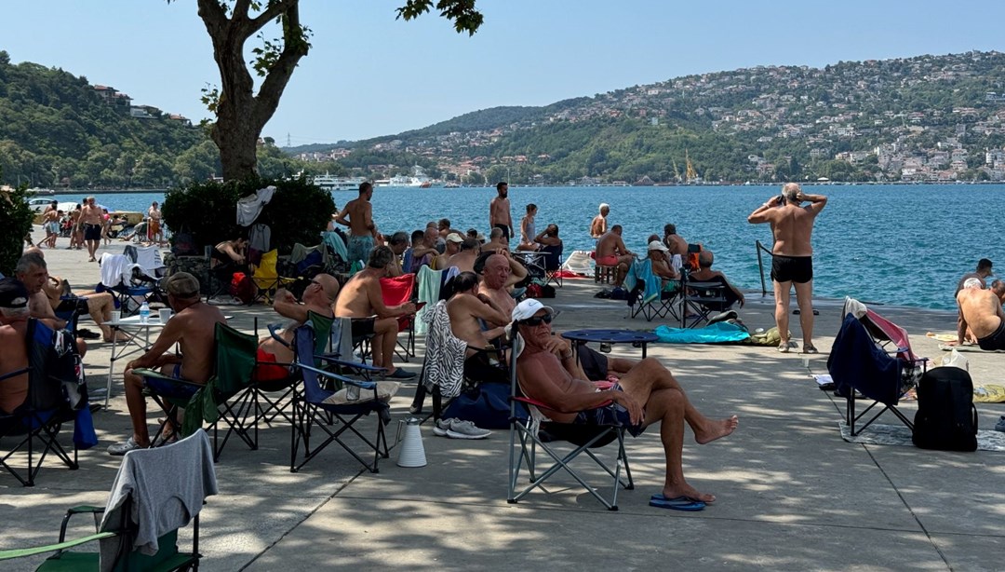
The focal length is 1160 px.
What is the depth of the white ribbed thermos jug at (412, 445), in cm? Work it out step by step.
Edges: (409, 418), (416, 467)
Real size: about 30.2 cm
Apparent size = sqrt((416 - 409)^2 + (467 - 418)^2) = 49 px
Distance = focal length * real size / apparent size = 1160 * 30.2 / 49 = 714.9 cm
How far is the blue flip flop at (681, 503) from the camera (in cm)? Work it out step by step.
Edges: (649, 499), (705, 507)
Real size: about 30.0 cm
Apparent size = sqrt((705 - 649)^2 + (507 - 499)^2) = 57 px
Distance = focal length * real size / apparent size = 1160 * 30.0 / 57 = 610.5 cm
